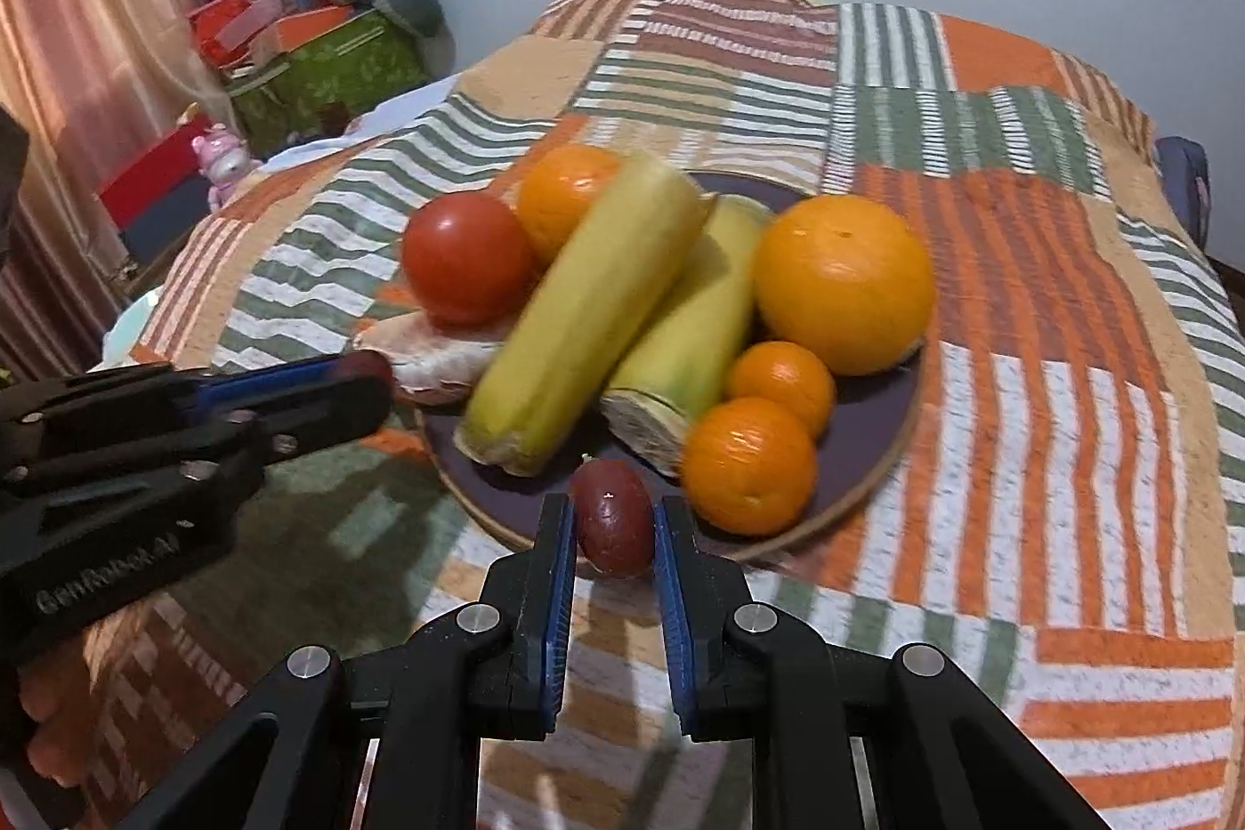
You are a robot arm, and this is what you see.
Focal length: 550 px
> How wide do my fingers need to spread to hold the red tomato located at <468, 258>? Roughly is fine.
4 centimetres
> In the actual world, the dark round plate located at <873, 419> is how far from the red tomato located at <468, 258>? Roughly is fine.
14 centimetres
